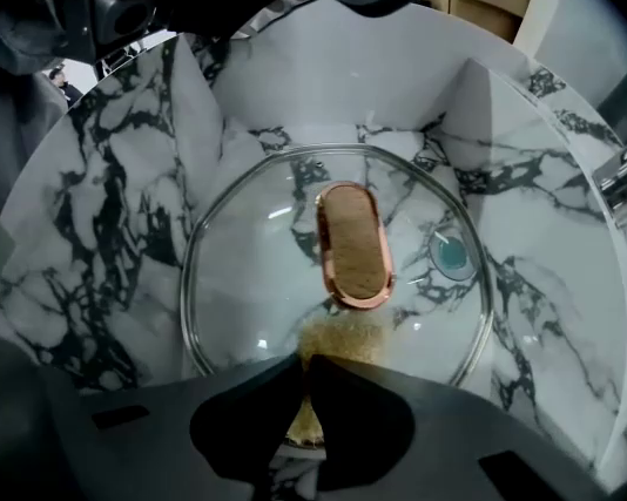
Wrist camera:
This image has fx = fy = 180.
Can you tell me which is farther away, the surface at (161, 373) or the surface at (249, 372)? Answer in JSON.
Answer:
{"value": "surface at (161, 373)"}
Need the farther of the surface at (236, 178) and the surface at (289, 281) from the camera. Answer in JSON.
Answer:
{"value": "surface at (236, 178)"}
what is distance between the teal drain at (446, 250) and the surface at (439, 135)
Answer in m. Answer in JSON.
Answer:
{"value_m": 0.194}
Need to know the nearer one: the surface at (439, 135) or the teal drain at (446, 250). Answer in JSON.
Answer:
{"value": "teal drain at (446, 250)"}
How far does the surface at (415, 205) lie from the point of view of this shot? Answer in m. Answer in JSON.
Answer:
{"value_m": 0.179}
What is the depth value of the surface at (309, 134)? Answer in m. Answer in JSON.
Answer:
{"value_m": 0.230}
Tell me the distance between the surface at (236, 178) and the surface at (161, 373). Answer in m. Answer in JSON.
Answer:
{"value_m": 0.217}
